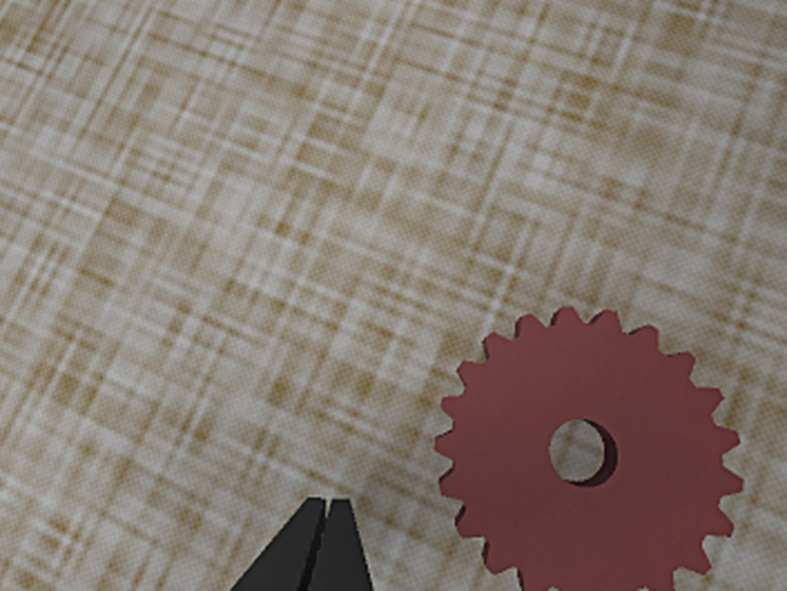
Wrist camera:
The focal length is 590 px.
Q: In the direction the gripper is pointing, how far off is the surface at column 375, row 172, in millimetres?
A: About 25 millimetres.
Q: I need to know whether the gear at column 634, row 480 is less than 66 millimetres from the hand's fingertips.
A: yes
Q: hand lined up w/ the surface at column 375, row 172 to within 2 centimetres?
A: no
